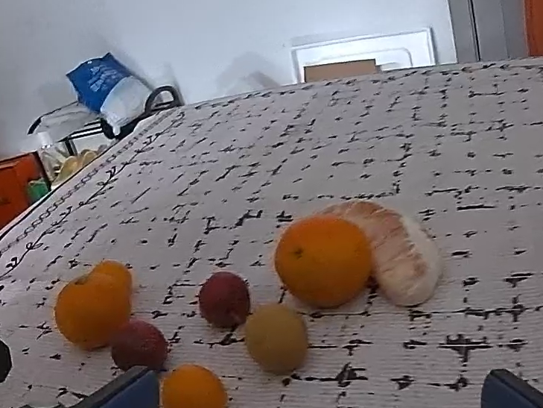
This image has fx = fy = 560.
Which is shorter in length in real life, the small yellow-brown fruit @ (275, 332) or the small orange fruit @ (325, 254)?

the small yellow-brown fruit

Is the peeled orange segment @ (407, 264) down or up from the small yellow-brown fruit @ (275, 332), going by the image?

up

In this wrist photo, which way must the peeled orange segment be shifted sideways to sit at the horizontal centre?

left

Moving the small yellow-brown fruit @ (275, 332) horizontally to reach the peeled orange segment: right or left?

right

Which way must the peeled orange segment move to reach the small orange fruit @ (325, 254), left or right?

left

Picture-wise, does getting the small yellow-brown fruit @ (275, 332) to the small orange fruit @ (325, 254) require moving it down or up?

up

